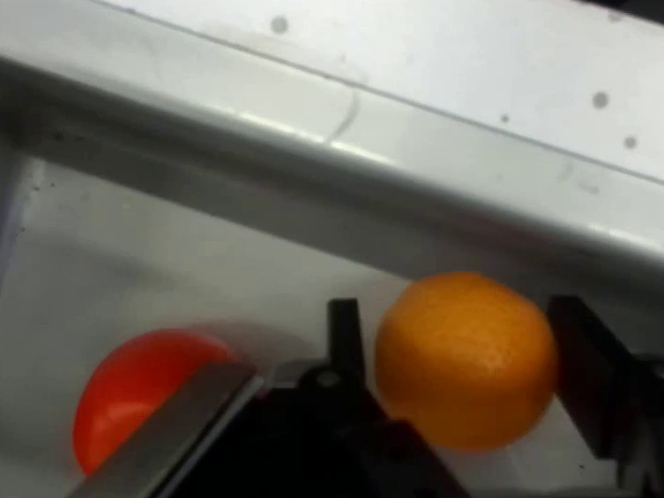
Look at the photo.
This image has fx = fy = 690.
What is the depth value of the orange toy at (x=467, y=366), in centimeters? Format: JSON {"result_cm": 14.7}
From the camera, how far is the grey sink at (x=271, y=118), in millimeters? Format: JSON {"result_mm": 120}
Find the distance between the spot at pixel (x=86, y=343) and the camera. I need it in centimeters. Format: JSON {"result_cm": 19.0}
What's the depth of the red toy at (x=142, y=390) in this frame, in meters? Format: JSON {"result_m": 0.157}
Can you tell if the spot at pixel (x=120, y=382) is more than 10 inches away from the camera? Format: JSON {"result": false}
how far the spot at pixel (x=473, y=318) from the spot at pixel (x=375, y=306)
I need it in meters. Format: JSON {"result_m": 0.041}
